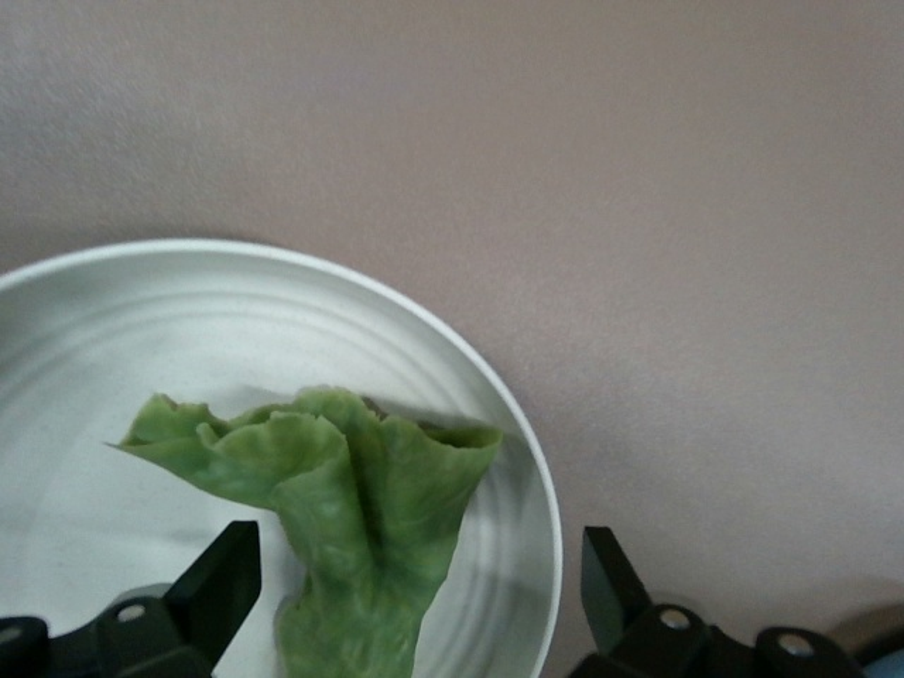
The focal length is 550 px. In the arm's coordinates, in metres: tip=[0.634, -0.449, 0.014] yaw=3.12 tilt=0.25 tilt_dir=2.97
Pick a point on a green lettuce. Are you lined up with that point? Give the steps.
Green lettuce: at (369, 490)
Where the gripper would land: (422, 552)
Gap right in the picture ≈ -0.015 m
Gap up in the picture ≈ 0.023 m
Picture right, in the arm's axes = (cos(yaw), sin(yaw)) = (cos(3.12), sin(3.12)) = (-1.000, 0.022)
Picture up, in the arm's axes = (-sin(yaw), cos(yaw)) = (-0.022, -1.000)
Move = gap right × picture right + gap up × picture up = -0.015 × (-1.000, 0.022) + 0.023 × (-0.022, -1.000) = (0.014, -0.023) m
New position = tip + move = (0.634, -0.449) + (0.014, -0.023) = (0.648, -0.472) m
Length of the move = √(0.014² + (-0.023)²) = 0.027 m
Lined up (within 0.02 m)? 0.027 ≥ 0.02, so no
